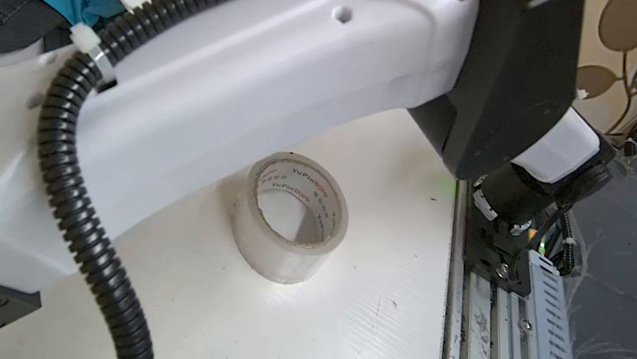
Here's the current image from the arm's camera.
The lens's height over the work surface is 0.32 meters.
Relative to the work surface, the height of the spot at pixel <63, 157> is 0.22 meters.
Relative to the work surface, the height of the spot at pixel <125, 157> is 0.21 meters.
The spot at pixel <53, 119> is 0.22 meters above the work surface.
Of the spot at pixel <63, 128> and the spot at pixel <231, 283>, the spot at pixel <231, 283> is lower.
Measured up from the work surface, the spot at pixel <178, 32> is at 0.24 meters.
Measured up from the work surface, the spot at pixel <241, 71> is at 0.24 meters.
